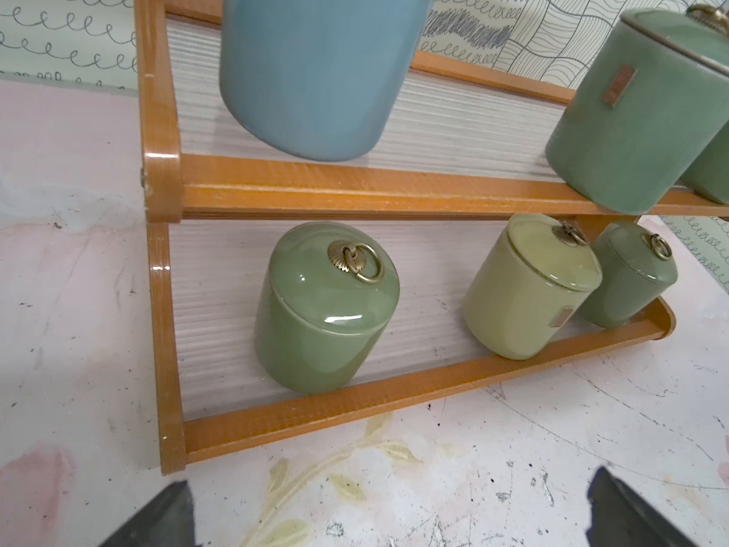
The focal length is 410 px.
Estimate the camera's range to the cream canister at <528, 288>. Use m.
About 0.293m.

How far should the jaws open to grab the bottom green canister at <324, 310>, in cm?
About 6.8cm.

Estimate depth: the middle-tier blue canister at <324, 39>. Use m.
About 0.136m.

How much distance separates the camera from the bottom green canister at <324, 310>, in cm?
About 20.7cm.

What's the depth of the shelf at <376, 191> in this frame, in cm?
About 17.5cm.

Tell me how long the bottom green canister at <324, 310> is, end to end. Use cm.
About 9.8cm.

